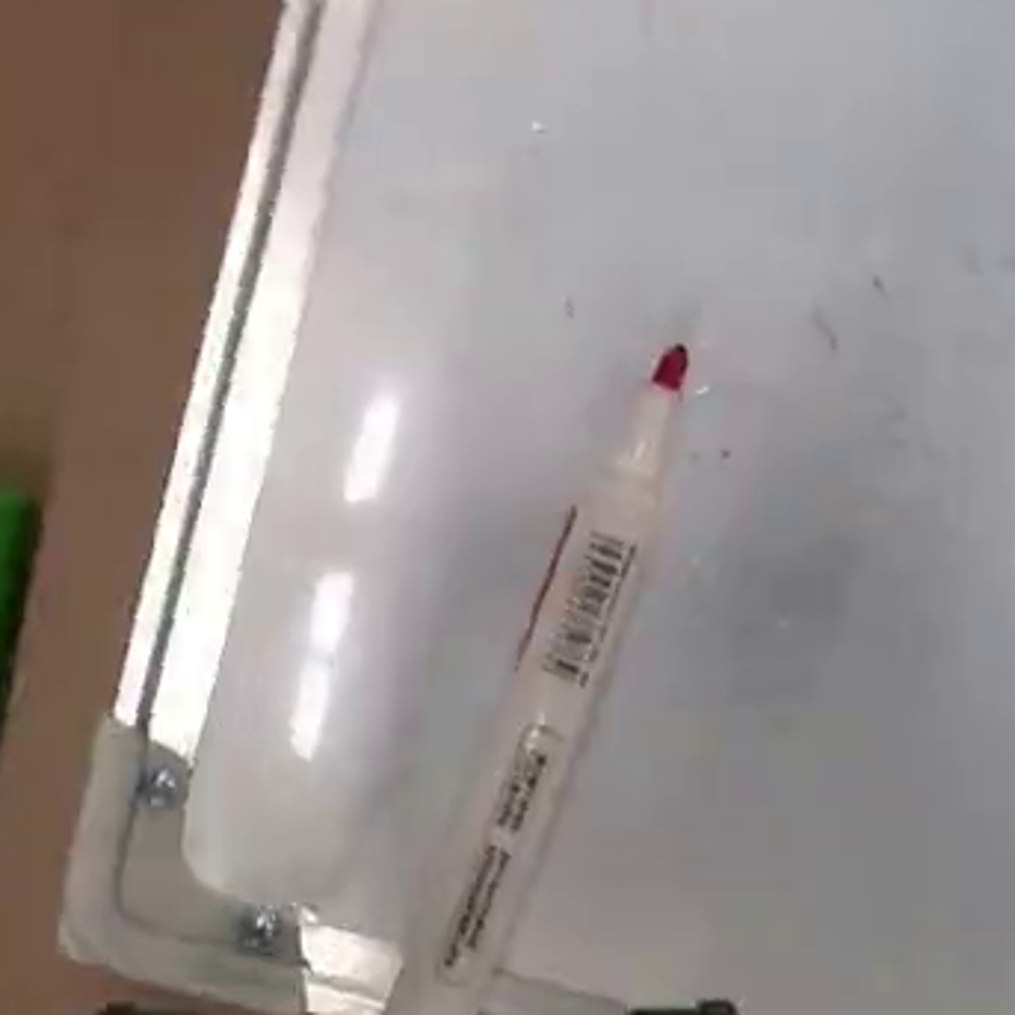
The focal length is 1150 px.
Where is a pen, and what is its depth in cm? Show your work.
Pixel: (516, 818)
Endpoints: (468, 804), (551, 835)
Size in pixels = sqrt((551 - 468)^2 + (835 - 804)^2) = 89 px
Physical size: about 1.5 cm
Depth = focal length * physical size / size in pixels = 1150 * 1.5 / 89 = 19.4 cm
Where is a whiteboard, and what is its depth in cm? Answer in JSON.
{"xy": [960, 545], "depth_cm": 19.8}
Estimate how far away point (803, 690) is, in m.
0.200
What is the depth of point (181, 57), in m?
0.207
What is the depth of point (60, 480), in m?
0.219
